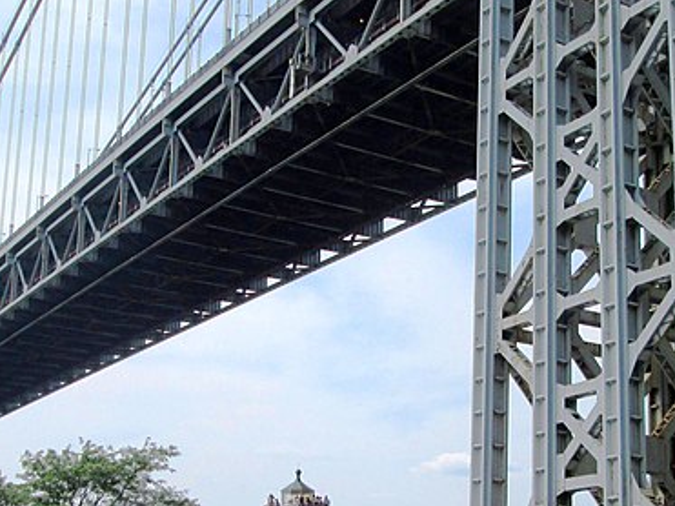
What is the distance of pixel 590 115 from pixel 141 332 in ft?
144

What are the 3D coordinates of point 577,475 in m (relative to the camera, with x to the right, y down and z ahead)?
(4.22, 3.92, 22.73)

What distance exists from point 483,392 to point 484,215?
360 cm

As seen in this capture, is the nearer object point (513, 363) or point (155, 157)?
point (513, 363)

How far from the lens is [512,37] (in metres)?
27.0

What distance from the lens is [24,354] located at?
6865 cm

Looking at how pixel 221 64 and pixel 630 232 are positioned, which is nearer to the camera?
pixel 630 232

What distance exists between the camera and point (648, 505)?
2056 centimetres

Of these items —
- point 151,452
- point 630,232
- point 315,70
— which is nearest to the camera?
point 630,232

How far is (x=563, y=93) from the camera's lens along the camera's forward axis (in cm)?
2522

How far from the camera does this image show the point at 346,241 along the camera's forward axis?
168 ft

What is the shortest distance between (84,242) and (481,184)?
3100 cm

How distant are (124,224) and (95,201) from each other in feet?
23.4

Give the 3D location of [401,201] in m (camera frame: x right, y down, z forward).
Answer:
(2.25, -1.82, 46.42)

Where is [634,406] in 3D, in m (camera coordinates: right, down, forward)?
(4.93, 2.55, 21.51)

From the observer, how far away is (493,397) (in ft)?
81.3

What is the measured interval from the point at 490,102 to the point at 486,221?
97.8 inches

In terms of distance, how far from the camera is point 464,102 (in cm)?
3866

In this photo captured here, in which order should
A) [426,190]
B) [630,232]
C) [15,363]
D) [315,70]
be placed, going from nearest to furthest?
[630,232] → [315,70] → [426,190] → [15,363]

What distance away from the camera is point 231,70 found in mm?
42714

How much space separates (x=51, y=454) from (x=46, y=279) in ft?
23.6

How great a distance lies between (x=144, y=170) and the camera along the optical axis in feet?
169
